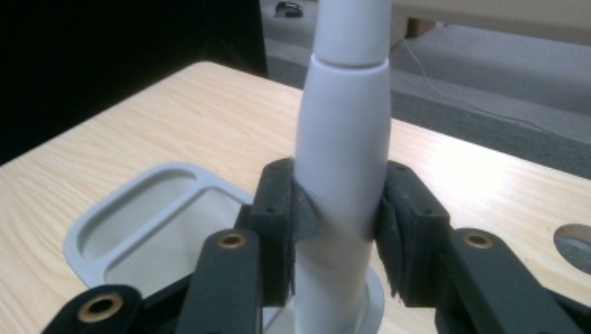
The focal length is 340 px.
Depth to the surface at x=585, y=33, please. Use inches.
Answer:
The camera is 47.5 inches from the surface at x=585, y=33.
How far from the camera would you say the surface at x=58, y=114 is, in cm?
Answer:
Roughly 82.4 centimetres from the viewpoint.
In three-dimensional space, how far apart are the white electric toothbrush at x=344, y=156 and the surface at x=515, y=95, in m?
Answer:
Around 1.938 metres.
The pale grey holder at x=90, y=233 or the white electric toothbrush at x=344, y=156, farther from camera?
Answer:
The pale grey holder is the farther one.
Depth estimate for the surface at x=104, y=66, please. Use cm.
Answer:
The surface at x=104, y=66 sits about 87.7 centimetres away.
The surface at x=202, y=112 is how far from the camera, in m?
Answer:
Somewhere near 0.445 metres.
